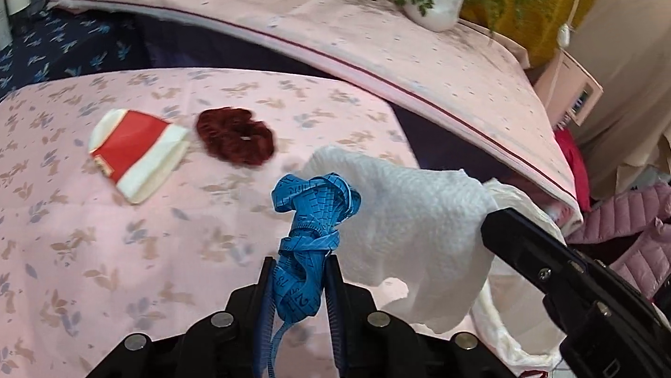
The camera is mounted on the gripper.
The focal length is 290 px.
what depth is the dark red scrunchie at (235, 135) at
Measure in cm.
It's roughly 28.0 centimeters from the lens.

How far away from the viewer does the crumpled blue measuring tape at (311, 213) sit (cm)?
I'd estimate 12.5 centimeters.

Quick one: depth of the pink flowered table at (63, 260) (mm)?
188 millimeters from the camera.

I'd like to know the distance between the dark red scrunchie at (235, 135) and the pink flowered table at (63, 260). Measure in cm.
I get 20.8 centimeters.

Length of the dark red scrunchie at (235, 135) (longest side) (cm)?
Around 8.9 centimeters long.

